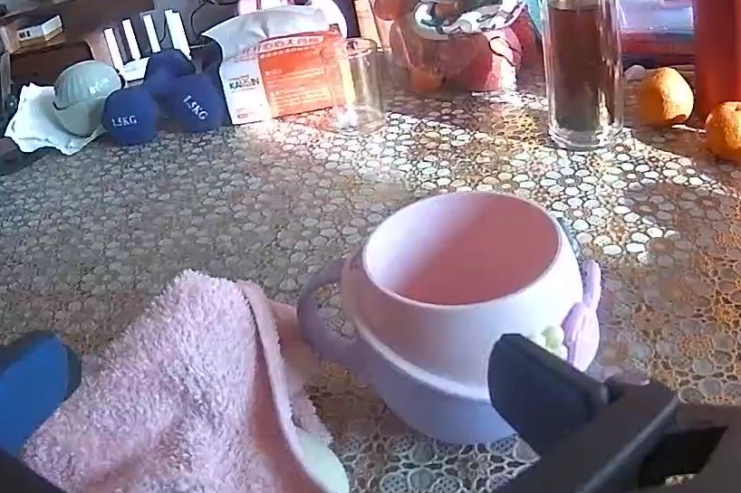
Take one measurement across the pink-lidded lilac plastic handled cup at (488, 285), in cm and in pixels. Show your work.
Physical size ≈ 9.9 cm
Edge pixels: (375, 391), (557, 222)
Size in pixels = √((557 - 375)² + (391 - 222)²) = 248 px
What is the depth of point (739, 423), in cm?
6.7
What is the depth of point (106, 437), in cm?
26.1
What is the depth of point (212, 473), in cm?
25.4
